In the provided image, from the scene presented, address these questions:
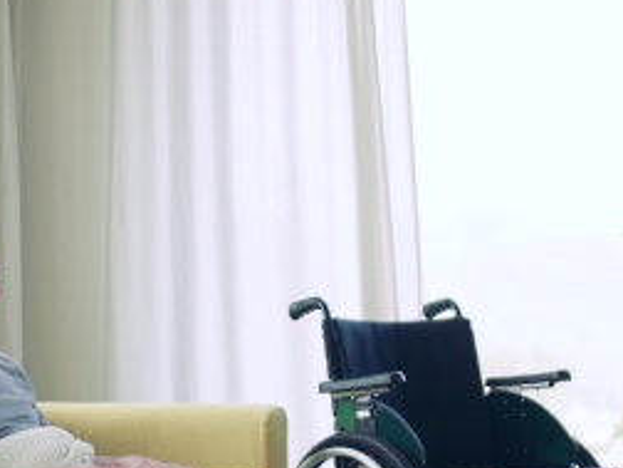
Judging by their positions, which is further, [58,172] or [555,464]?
[58,172]

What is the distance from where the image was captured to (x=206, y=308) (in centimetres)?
450

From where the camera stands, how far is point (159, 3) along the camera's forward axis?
4603 mm

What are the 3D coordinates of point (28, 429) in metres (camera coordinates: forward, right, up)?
(3.17, -0.51, -0.35)

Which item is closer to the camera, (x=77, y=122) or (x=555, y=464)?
(x=555, y=464)

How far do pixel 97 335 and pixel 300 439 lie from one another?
63cm

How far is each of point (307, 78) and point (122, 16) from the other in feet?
1.75

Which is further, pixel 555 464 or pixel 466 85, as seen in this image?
pixel 466 85

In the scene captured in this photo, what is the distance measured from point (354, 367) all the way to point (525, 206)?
1.00 metres

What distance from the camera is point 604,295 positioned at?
4424 mm

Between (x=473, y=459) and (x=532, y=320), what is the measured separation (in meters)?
0.69

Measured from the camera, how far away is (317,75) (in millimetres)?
4472

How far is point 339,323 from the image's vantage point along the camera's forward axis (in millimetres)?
3651

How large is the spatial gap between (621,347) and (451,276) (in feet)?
1.58

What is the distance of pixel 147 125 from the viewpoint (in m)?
4.59

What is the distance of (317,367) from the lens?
4421 mm

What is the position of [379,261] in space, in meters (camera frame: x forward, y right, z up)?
(4.35, 0.17, -0.07)

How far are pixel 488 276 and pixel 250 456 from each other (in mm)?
1403

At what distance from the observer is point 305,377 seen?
4410 millimetres

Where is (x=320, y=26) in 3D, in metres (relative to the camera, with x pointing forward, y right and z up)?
(4.45, 0.02, 0.52)

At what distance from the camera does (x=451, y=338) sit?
397 cm
